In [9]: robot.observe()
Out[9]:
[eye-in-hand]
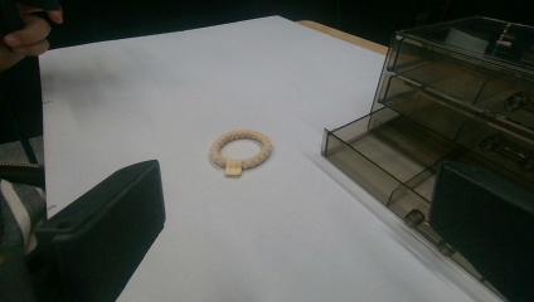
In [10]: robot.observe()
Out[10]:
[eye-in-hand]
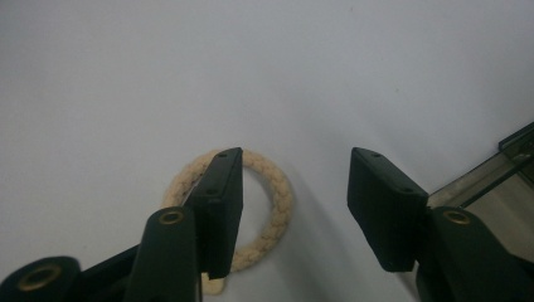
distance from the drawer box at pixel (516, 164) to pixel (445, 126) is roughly 1.4 inches
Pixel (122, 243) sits 4.7 inches from the camera.
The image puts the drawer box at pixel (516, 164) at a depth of 5.1 inches.
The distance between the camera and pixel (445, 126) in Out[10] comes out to 5.6 inches.
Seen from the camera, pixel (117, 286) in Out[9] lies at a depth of 2.6 inches.
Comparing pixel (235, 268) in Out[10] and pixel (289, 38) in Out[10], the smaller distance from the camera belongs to pixel (235, 268) in Out[10].
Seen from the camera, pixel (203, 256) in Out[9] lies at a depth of 7.1 inches.
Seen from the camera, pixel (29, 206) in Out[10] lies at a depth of 5.0 inches.
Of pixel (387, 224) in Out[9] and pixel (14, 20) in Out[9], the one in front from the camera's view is pixel (387, 224) in Out[9].
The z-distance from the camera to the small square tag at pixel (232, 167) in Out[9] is 9.6 inches.
